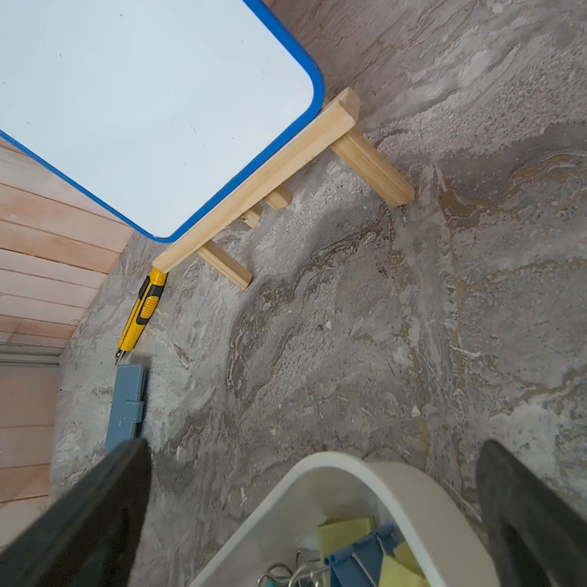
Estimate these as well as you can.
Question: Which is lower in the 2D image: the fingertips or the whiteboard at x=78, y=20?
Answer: the fingertips

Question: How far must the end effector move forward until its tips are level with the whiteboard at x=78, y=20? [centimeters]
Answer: 17.5 centimeters

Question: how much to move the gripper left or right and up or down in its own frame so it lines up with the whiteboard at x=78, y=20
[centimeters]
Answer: left 13.0 centimeters / up 9.6 centimeters

